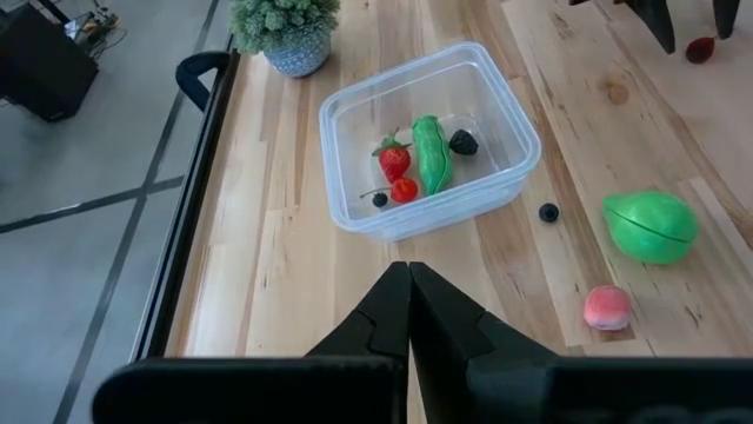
1. Reading the picture like a line of English text, which of the green pod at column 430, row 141 or the red ball at column 607, row 300 would you reach first?
The green pod
2. Would shifting the red ball at column 607, row 300 to the right, in the camera's view, reduce its clearance from the green pod?
No
3. Sweeping the gripper from the image's left edge toward its right edge, which object does it meet first, the strawberry at column 393, row 153 or the green ball at column 652, row 223?
The strawberry
4. Suppose the robot spins its wrist half a turn around the camera's viewing axis. Would the green ball at column 652, row 223 then appear left or right of the strawberry at column 393, row 153?
Left
